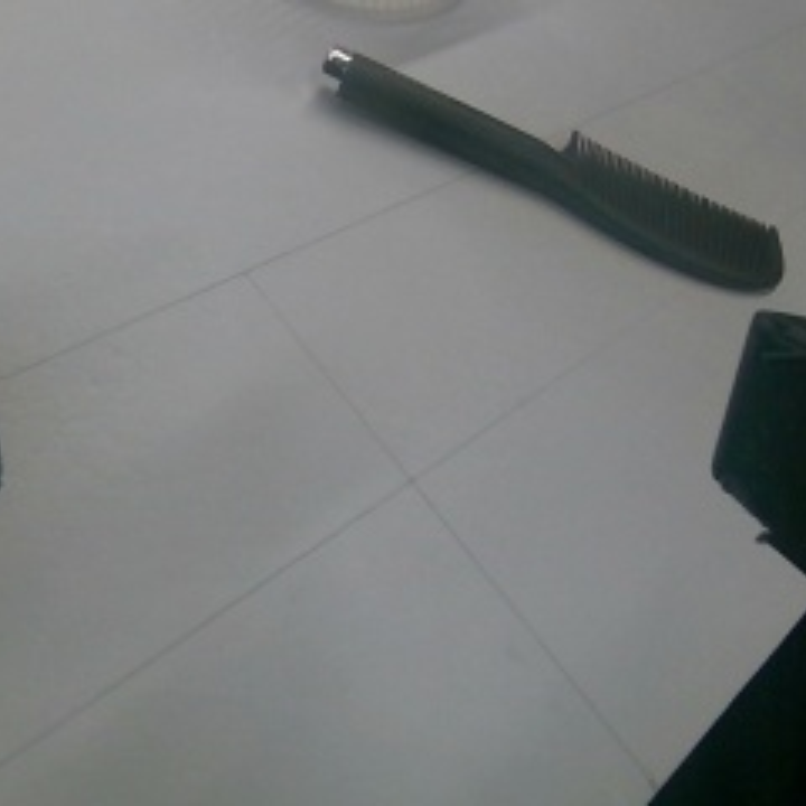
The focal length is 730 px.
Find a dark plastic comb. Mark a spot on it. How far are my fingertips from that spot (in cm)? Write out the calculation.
Where the fingertips would meet: pixel (341, 371), depth ≈ 10.8 cm
Dark plastic comb: pixel (663, 219), depth ≈ 30.8 cm
Forward = object depth − fingertip depth = 30.8 − 10.8 = 20.0 cm
Right of the fingertips ≈ 14.6 cm
Down from the fingertips ≈ -7.3 cm
Straight-line distance = √(forward² + right² + down²) = √(20.0² + 14.6² + (-7.3)²) = 25.8 cm
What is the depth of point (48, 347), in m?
0.226
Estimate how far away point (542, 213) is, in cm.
30.5
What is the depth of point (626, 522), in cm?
24.0
